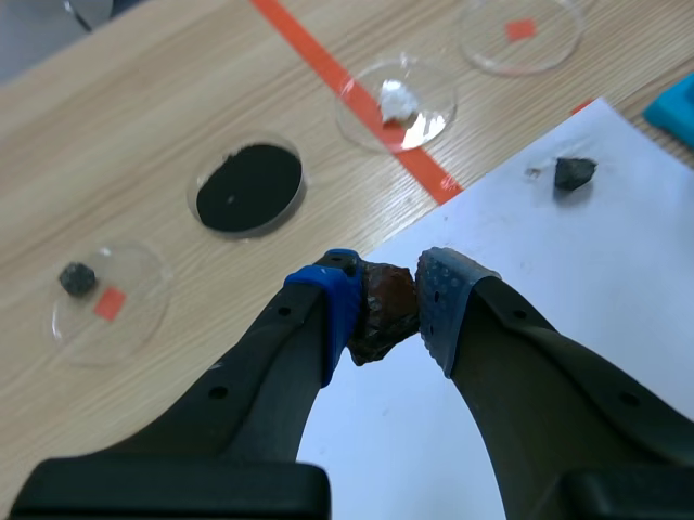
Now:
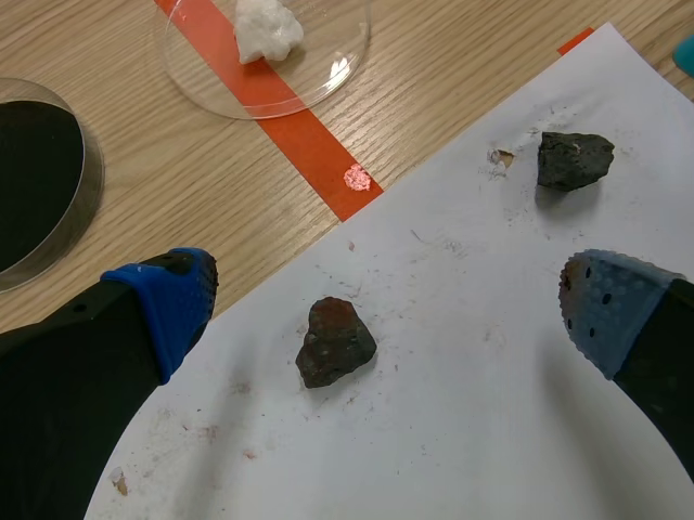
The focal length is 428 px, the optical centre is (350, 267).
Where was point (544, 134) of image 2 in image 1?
[558, 159]
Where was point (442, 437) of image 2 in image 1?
hidden
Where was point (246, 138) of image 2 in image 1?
[385, 161]
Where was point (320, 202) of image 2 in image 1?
[427, 195]
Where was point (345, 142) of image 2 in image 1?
[441, 164]
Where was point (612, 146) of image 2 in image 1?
[595, 164]
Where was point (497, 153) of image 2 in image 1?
[530, 170]
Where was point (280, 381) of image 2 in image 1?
hidden
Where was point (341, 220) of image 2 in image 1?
[439, 205]
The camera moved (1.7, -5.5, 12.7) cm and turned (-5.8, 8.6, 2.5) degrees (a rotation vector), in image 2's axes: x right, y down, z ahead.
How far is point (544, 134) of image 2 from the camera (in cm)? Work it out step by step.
In image 1: (558, 159)
Lens distortion: small
Corrected for the turn = (558, 159) rotated by (5.8, -8.6, -2.5) degrees = (483, 112)
Parallax in x = 483 - 544 = -61 px
Pixels from centre = 483 - 350 = 133 px
Depth = (focal length × move right - pixels from centre × move ahead) / parallax = (428 × 1.7 - 133 × 12.7) / (-61) = (727.6 - 1689.1) / (-61) = -961.5 / (-61) = 15.8 cm
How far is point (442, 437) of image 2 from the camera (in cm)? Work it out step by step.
In image 1: hidden, so can't triangulate
Depth ≈ 13.5 cm
